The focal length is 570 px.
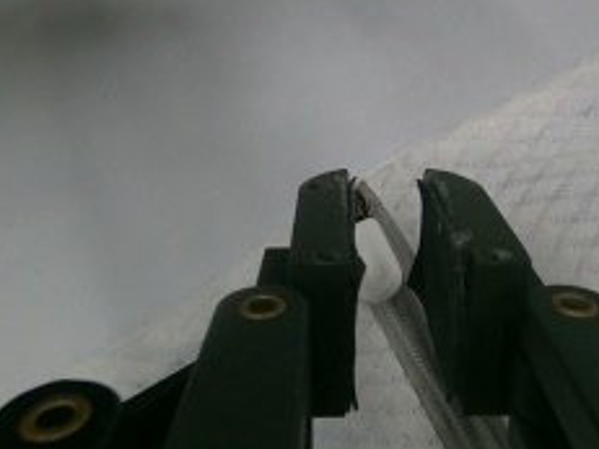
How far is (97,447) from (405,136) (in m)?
0.111

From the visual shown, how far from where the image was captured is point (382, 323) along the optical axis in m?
0.113

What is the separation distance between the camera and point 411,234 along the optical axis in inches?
4.75

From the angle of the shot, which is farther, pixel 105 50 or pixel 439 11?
pixel 105 50

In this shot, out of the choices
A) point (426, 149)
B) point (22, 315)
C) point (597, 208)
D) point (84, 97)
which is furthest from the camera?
point (84, 97)

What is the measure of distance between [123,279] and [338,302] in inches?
4.00

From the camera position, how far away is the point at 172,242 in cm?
15.9

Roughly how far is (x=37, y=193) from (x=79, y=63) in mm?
51

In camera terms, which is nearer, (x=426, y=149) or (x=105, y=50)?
(x=426, y=149)

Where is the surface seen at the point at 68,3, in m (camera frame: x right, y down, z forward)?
(-0.087, -0.084, 0.220)

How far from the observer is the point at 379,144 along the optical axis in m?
0.148

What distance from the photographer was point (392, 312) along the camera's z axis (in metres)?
0.113

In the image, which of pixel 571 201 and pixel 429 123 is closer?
pixel 571 201

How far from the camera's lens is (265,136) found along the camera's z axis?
0.531 ft

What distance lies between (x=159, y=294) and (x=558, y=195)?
0.338 feet

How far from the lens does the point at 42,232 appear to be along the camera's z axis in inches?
7.01

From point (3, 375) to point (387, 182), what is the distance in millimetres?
116

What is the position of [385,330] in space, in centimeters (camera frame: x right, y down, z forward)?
(1.7, 2.1, 11.2)

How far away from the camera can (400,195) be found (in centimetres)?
13.2

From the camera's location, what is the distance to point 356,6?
0.557ft

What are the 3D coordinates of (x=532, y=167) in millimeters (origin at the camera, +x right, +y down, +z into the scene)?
(55, -13, 128)

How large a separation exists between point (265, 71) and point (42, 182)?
0.080 m

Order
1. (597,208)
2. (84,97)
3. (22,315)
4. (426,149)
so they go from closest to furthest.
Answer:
(597,208), (426,149), (22,315), (84,97)
